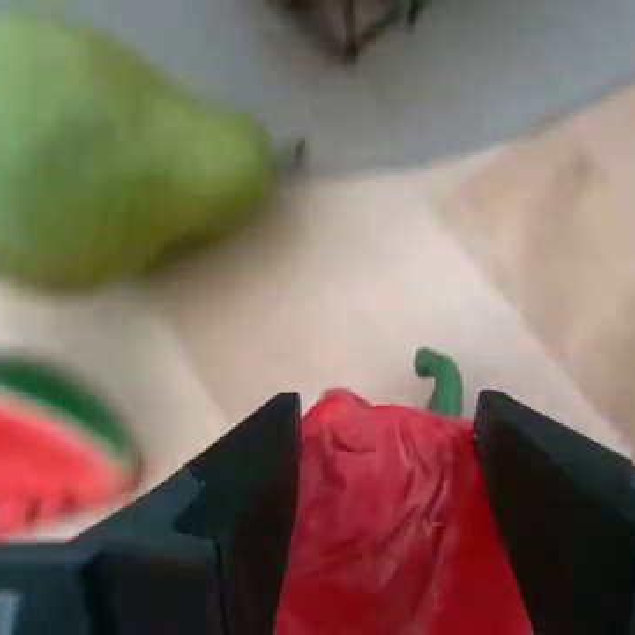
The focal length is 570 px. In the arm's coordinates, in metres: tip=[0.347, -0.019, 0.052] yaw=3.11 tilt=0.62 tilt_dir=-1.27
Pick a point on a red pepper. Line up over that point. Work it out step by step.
Red pepper: at (395, 570)
Going straight down, the gripper lands at: (406, 417)
Gap right in the image ≈ -0.002 m
Gap up in the image ≈ -0.028 m
Image right, in the arm's axes = (cos(yaw), sin(yaw)) = (cos(3.11), sin(3.11)) = (-1.000, 0.032)
Image up, in the arm's axes = (-sin(yaw), cos(yaw)) = (-0.032, -1.000)
Move = gap right × image right + gap up × image up = -0.002 × (-1.000, 0.032) + (-0.028) × (-0.032, -1.000) = (0.003, 0.028) m
New position = tip + move = (0.347, -0.019) + (0.003, 0.028) = (0.350, 0.009) m
Distance to move = √(0.003² + 0.028²) = 0.028 m
Already lined up (within 0.02 m)? 0.028 ≥ 0.02, so no
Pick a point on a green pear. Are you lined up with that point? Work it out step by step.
Green pear: at (94, 170)
Going straight down, the gripper lands at: (406, 417)
Gap right in the image ≈ -0.076 m
Gap up in the image ≈ 0.062 m
Image right, in the arm's axes = (cos(yaw), sin(yaw)) = (cos(3.11), sin(3.11)) = (-1.000, 0.032)
Image up, in the arm's axes = (-sin(yaw), cos(yaw)) = (-0.032, -1.000)
Move = gap right × image right + gap up × image up = -0.076 × (-1.000, 0.032) + 0.062 × (-0.032, -1.000) = (0.074, -0.064) m
New position = tip + move = (0.347, -0.019) + (0.074, -0.064) = (0.421, -0.083) m
Distance to move = √(0.074² + (-0.064)²) = 0.098 m
Lined up (within 0.02 m)? 0.098 ≥ 0.02, so no
